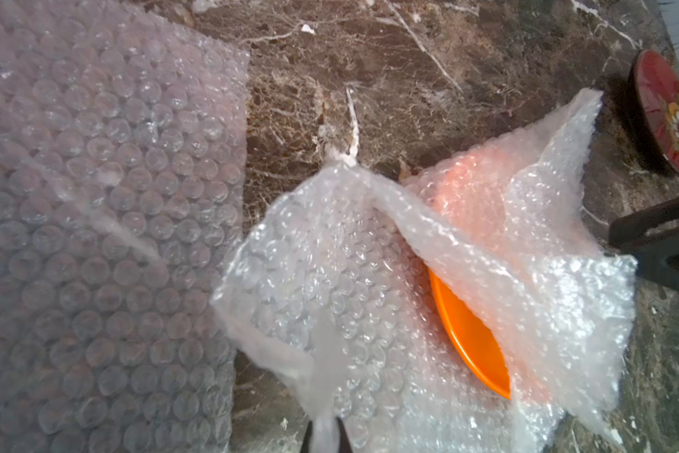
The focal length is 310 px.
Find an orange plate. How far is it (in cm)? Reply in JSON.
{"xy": [472, 338], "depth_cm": 15.7}
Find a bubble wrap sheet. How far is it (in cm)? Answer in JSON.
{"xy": [506, 249], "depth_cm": 15.4}
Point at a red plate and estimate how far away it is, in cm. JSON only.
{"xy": [663, 97], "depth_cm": 40.0}
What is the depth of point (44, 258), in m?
0.12
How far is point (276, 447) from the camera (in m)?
0.14
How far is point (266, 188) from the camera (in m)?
0.16
